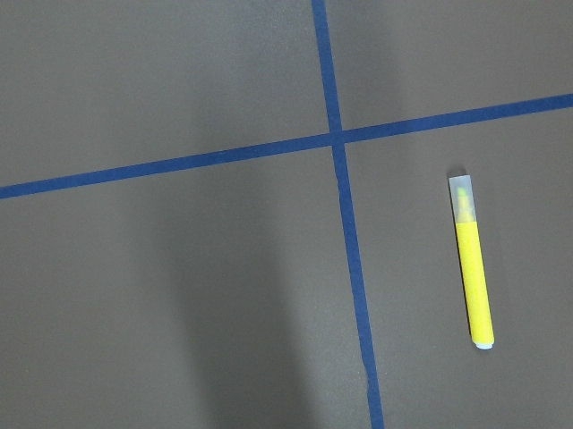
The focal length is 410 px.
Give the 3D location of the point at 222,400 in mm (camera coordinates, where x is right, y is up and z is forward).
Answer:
(-54, -158, 345)

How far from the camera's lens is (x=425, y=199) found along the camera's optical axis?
324mm

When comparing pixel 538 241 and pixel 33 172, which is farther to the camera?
pixel 33 172

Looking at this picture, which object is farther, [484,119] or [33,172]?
[33,172]

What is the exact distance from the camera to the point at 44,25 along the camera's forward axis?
1.127 ft

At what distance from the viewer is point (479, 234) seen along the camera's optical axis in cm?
32.2

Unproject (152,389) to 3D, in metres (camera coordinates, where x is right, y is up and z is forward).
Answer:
(-0.114, -0.150, 0.350)

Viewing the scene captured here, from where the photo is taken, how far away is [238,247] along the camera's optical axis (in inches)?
13.32

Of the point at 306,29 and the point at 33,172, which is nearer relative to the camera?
the point at 306,29

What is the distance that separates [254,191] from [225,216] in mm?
32

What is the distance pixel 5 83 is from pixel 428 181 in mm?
360

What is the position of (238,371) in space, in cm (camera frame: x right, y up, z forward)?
(-4.0, -13.2, 34.3)

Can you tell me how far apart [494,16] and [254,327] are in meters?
0.308

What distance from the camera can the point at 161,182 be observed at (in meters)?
0.341

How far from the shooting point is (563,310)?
320 mm

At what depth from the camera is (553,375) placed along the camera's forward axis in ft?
1.058

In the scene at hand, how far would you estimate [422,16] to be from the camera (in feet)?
1.044

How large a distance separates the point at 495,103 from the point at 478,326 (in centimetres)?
17.2

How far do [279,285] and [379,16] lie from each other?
0.227 meters

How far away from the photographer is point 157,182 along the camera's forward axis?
34.2 cm

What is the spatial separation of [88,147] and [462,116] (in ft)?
0.995
